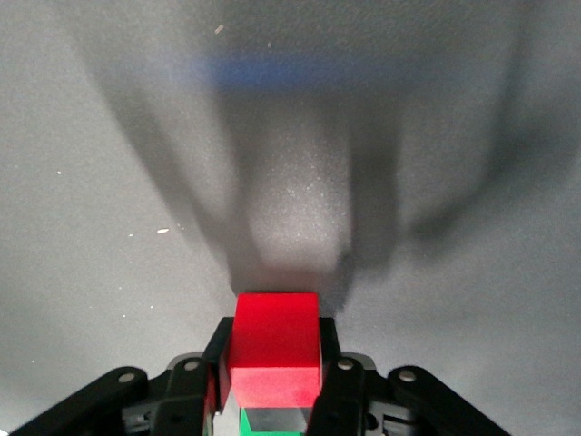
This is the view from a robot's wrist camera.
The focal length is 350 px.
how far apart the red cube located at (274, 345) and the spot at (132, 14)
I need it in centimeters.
They're about 11.3 cm apart.

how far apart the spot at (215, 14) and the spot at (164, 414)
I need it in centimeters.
They're about 9.9 cm apart.

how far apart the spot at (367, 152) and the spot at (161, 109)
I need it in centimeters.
They're about 6.3 cm apart.

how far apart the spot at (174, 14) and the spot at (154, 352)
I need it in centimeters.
They're about 18.8 cm apart.

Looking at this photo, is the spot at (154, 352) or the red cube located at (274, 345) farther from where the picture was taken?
I think the spot at (154, 352).

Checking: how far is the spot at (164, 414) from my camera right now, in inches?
I'd estimate 3.4 in.

